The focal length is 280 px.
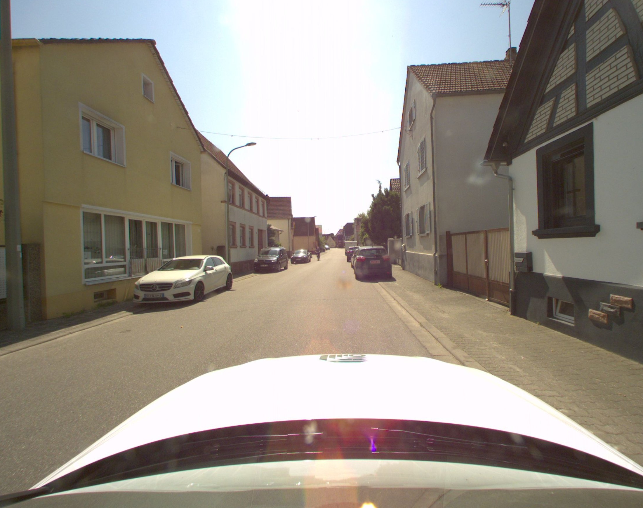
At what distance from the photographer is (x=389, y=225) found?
83.1 ft

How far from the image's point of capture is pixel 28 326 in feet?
21.9

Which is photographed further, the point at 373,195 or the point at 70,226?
the point at 373,195

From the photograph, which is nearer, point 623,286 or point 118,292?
point 623,286

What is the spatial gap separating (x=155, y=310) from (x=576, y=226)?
958 centimetres

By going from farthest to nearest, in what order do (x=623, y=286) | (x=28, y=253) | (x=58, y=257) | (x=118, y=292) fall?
1. (x=118, y=292)
2. (x=58, y=257)
3. (x=28, y=253)
4. (x=623, y=286)

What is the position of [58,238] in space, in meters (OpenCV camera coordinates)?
(-6.68, -0.42, 7.69)

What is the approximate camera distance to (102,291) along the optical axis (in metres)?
9.35

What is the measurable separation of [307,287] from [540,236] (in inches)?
304

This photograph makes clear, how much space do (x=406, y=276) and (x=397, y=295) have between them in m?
5.19

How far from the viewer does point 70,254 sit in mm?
7992

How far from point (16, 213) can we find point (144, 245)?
4669mm

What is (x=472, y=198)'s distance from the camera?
32.0 feet

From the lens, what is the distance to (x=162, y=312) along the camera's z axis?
7.67 meters

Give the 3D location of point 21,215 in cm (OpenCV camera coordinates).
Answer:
(-651, -84, 660)

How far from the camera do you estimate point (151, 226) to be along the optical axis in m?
11.8

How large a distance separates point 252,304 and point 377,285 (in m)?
5.41

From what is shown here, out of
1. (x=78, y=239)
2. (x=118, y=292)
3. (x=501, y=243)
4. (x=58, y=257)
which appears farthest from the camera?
(x=118, y=292)

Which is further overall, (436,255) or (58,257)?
(436,255)

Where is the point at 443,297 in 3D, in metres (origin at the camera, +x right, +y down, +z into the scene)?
(3.46, 1.22, 7.81)

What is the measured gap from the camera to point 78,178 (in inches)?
322

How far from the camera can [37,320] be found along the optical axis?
7.24m

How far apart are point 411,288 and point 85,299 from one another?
9913 mm
